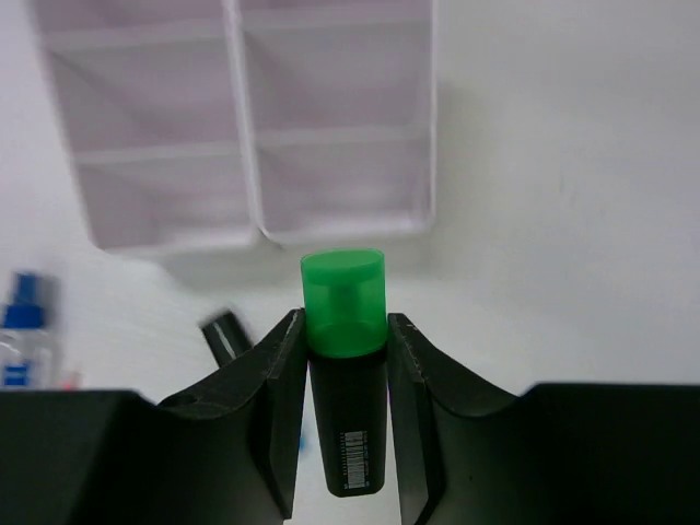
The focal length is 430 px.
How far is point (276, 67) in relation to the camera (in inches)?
8.89

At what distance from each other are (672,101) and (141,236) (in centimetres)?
38.9

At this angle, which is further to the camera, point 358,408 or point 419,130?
point 419,130

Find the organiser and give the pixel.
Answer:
(243,131)

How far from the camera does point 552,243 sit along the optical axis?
306 millimetres

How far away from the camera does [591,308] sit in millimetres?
298

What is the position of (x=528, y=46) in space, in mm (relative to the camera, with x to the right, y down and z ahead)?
(140, -165, 328)

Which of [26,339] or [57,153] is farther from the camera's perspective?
[57,153]

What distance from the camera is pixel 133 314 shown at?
1.012 ft

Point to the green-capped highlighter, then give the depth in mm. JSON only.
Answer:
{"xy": [346, 377], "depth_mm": 126}

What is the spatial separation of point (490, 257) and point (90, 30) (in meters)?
0.28

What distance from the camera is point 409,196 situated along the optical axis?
273 millimetres

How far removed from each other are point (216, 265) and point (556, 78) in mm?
290

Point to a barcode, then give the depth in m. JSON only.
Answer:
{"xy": [352, 454], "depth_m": 0.138}

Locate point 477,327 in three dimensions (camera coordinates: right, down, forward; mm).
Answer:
(91, 46, 299)

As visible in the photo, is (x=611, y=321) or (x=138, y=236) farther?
(x=611, y=321)

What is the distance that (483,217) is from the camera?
0.31 m

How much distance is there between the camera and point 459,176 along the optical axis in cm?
31.5

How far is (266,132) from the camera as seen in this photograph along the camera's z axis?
23.2 centimetres

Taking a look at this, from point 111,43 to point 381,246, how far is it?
201mm
